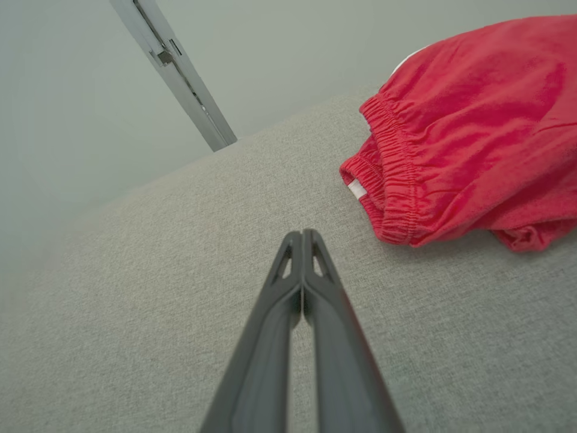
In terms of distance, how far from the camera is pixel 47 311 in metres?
0.31

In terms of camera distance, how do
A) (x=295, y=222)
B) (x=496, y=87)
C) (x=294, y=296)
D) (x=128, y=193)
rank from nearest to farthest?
1. (x=294, y=296)
2. (x=496, y=87)
3. (x=295, y=222)
4. (x=128, y=193)

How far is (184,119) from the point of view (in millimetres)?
727

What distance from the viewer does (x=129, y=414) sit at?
0.19m

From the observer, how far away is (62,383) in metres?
0.23

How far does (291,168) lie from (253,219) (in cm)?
7.3

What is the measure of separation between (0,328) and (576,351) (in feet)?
1.67

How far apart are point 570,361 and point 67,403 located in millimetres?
313

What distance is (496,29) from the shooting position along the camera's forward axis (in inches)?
8.44

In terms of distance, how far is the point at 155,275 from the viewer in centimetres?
27.3

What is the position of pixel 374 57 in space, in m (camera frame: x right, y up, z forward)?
(0.197, 0.367, 0.681)

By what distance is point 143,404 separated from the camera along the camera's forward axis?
0.19 meters

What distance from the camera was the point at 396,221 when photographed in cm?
16.6

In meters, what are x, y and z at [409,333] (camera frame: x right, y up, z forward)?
(0.065, -0.063, 0.159)

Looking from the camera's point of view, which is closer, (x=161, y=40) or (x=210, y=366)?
(x=210, y=366)

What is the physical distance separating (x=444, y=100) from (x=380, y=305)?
136 millimetres

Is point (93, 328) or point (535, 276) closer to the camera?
point (535, 276)

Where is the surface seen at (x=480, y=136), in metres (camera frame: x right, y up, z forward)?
(0.112, 0.046, 0.171)

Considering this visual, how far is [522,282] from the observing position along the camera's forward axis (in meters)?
0.15

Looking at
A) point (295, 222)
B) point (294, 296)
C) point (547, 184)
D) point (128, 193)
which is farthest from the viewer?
point (128, 193)

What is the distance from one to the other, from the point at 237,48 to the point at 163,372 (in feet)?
2.12

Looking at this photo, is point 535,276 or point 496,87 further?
point 496,87
